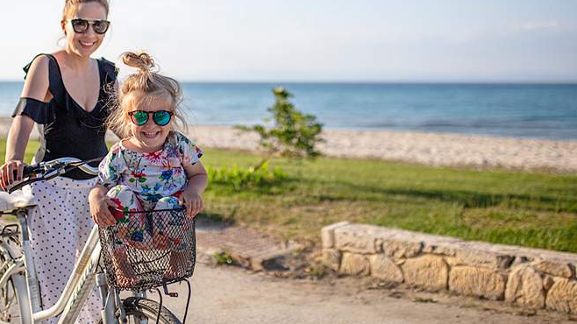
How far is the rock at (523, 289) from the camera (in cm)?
477.7
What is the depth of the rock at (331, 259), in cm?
578.9
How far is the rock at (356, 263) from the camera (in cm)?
568.2
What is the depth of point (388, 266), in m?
5.484
